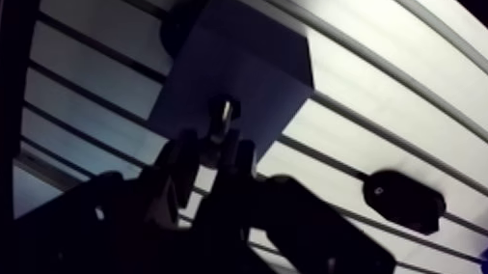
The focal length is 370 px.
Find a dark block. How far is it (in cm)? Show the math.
Position in the image: (239, 55)
Endpoints: (173, 61), (312, 85)
Size in pixels = √((312 − 173)² + (85 − 61)²) = 141 px
Actual size ≈ 7.7 cm
Distance from the camera = focal length × actual size / size in pixels = 370 × 7.7 / 141 = 20.2 cm
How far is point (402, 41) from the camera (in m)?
0.261
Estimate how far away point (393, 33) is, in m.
0.257
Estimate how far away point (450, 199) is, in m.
0.357
